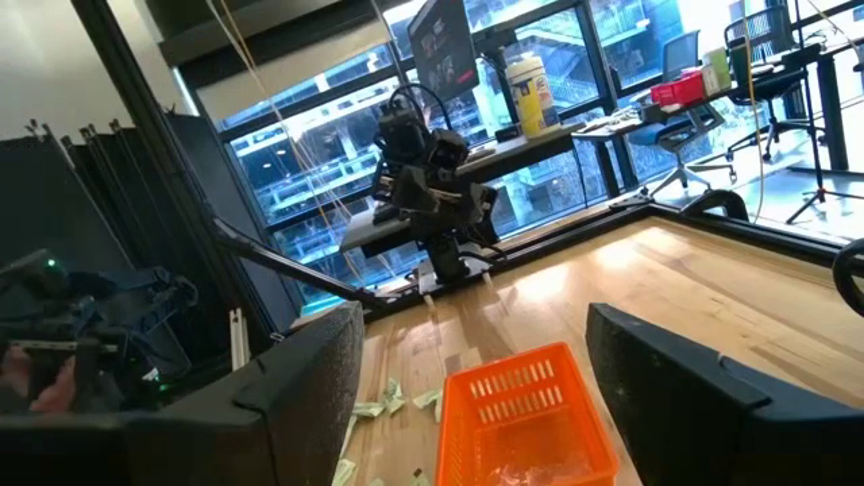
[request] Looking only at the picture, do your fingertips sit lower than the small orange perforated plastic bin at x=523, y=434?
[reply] no
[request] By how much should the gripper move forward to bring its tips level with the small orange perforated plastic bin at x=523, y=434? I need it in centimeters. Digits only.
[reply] 19.1
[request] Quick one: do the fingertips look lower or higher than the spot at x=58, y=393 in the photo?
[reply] higher
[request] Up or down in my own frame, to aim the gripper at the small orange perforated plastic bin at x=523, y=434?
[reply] down
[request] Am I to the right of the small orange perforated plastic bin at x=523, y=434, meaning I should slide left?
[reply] no
